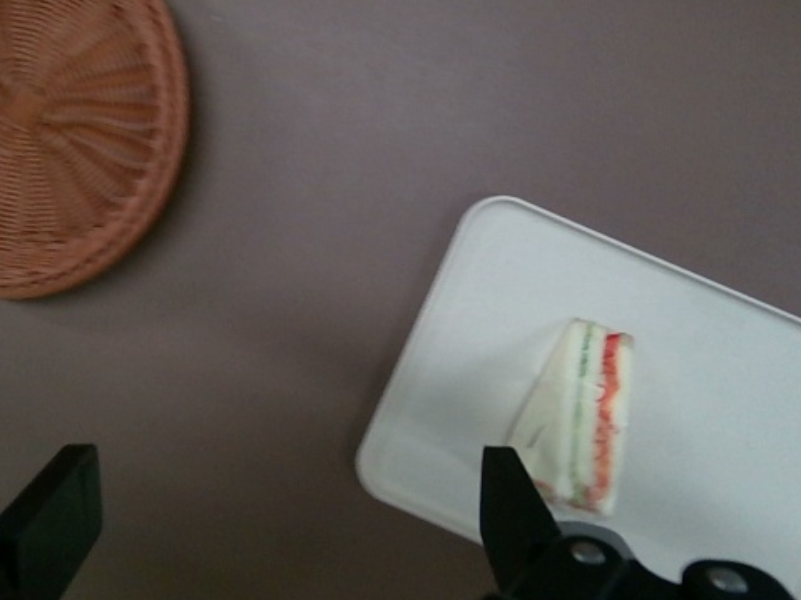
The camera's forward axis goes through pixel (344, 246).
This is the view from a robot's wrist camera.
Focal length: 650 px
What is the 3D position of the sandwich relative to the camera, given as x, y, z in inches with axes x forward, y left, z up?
(19.7, -7.3, -5.1)
